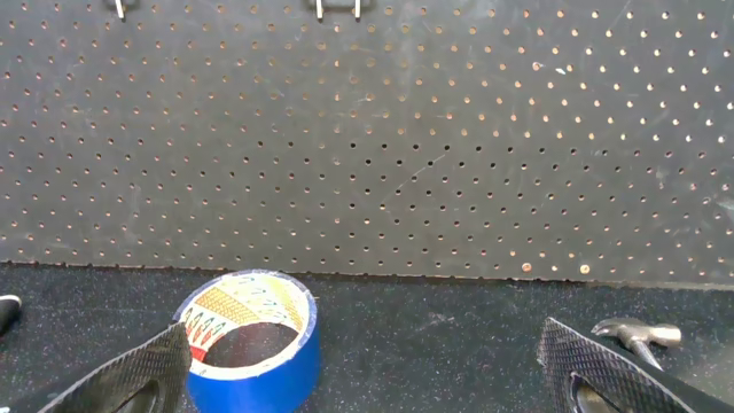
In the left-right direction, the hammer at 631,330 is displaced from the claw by 0.184 meters to the right.
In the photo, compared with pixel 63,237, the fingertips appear lower.
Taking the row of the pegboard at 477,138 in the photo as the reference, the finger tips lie below it.
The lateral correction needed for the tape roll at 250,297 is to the left.
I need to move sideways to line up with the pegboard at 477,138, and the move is 0.085 meters to the right.
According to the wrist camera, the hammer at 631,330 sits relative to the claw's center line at 0.125 meters down.
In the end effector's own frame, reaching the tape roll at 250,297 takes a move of 0.086 meters to the left, 0.111 meters down and 0.135 meters forward.
